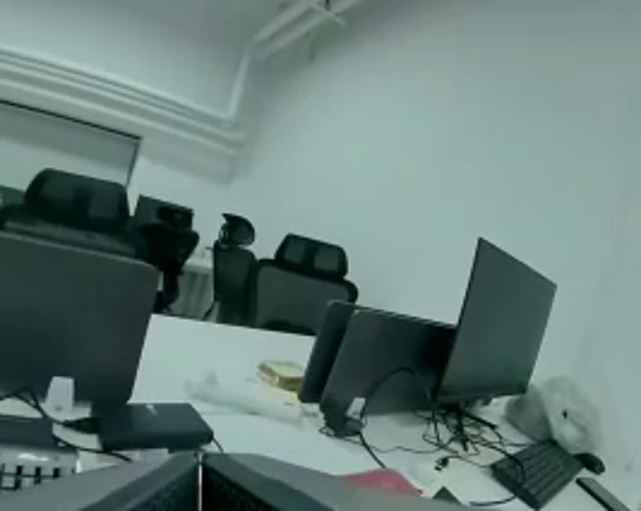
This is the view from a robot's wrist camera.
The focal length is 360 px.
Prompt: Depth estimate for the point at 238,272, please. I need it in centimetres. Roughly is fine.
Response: Close to 201 centimeters.

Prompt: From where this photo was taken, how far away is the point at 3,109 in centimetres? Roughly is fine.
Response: Its depth is about 232 centimeters.

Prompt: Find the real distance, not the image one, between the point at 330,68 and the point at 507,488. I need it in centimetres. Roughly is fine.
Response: Best guess: 286 centimeters.

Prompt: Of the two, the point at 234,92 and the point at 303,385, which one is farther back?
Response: Probably the point at 234,92.

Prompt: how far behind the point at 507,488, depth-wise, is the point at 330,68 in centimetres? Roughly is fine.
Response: Around 209 centimeters, I think.

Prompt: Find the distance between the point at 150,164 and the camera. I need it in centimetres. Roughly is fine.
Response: 317 centimeters or so.

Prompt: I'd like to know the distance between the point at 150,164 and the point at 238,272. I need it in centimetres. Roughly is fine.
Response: About 192 centimeters.

